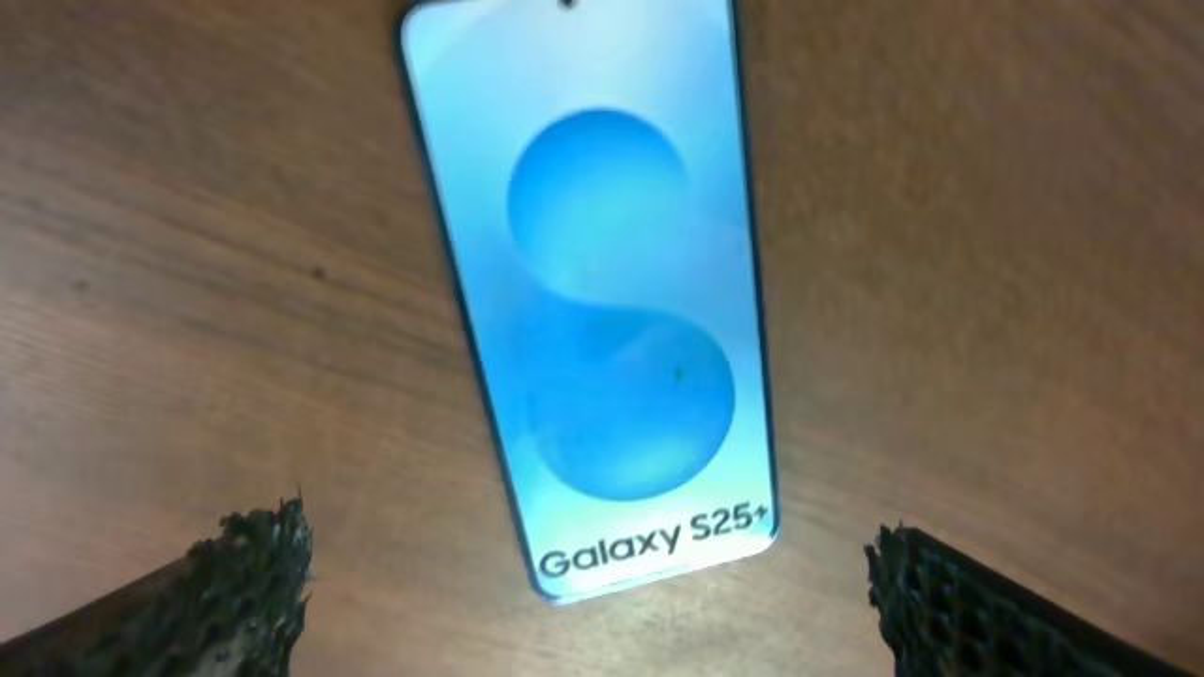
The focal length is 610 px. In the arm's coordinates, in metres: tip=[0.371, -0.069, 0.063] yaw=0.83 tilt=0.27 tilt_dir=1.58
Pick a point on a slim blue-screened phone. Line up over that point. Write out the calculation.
Slim blue-screened phone: at (574, 93)
Going straight down, the gripper lands at: (547, 400)
Offset right in the picture ≈ 0.008 m
Offset up in the picture ≈ 0.075 m
Picture right, in the arm's axes = (cos(yaw), sin(yaw)) = (cos(0.83), sin(0.83)) = (0.675, 0.738)
Picture up, in the arm's axes = (-sin(yaw), cos(yaw)) = (-0.738, 0.675)
Move = offset right × picture right + offset up × picture up = 0.008 × (0.675, 0.738) + 0.075 × (-0.738, 0.675) = (-0.050, 0.057) m
Target = tip + move = (0.371, -0.069) + (-0.050, 0.057) = (0.321, -0.012) m
Length of the move = √((-0.050)² + 0.057²) = 0.076 m
Already lined up (within 0.02 m)? 0.076 ≥ 0.02, so no
